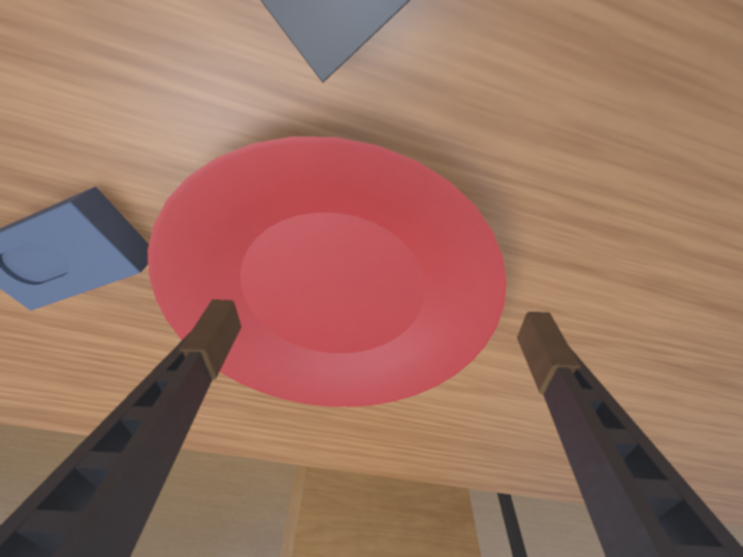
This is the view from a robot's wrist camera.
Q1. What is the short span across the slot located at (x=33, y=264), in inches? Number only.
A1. 0.9

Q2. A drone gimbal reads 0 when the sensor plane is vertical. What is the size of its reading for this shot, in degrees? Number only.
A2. 52

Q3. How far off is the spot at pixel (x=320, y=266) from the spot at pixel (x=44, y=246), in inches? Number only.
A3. 5.9

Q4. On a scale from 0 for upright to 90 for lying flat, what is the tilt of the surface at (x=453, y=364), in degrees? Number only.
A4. 67

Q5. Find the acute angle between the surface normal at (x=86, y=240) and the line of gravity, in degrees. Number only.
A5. 0

